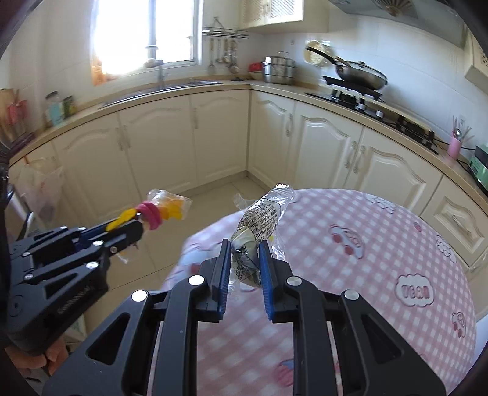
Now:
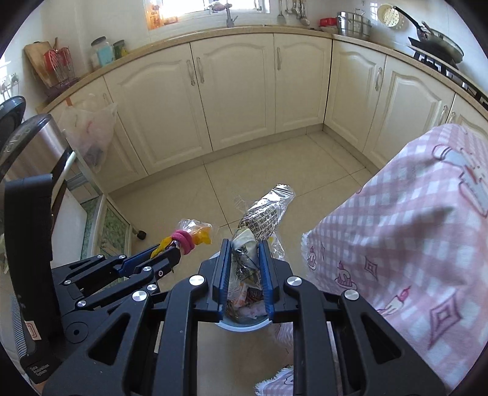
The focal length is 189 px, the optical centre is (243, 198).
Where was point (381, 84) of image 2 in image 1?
[291, 129]
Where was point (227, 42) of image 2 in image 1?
[149, 109]
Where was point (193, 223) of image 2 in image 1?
moved
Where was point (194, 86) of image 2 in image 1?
[123, 151]
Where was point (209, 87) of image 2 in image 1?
[135, 151]
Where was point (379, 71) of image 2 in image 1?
[289, 117]
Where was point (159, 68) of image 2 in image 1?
[94, 136]
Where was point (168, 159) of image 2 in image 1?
[107, 214]
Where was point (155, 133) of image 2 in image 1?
[94, 192]
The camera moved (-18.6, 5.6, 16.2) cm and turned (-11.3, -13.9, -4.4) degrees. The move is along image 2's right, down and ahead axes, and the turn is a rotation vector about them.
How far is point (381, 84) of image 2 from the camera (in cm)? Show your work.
In image 1: (291, 129)
Lens distortion: too large to triangulate
Estimated depth ≈ 65.0 cm
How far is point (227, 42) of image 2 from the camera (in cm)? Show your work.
In image 1: (149, 109)
Lens distortion: too large to triangulate
Estimated depth ≈ 66.1 cm
